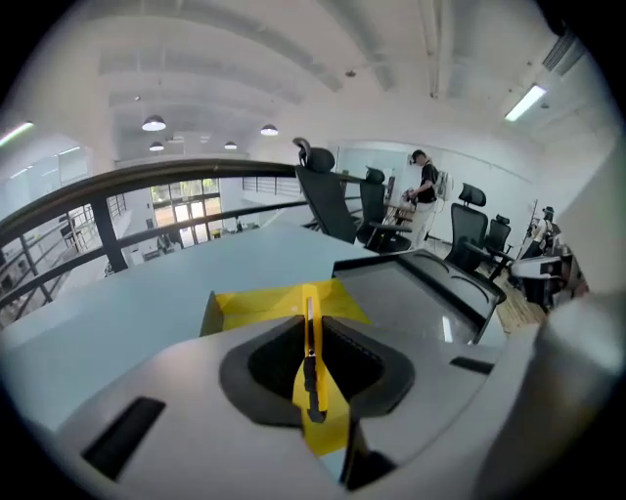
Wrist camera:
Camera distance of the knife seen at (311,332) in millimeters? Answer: About 95 mm.
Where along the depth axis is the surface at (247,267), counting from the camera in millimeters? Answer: Estimated at 338 mm.
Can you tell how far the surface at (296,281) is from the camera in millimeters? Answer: About 304 mm.
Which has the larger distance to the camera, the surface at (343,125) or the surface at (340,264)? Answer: I think the surface at (343,125).
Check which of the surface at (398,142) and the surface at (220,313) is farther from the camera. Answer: The surface at (398,142) lies farther out.
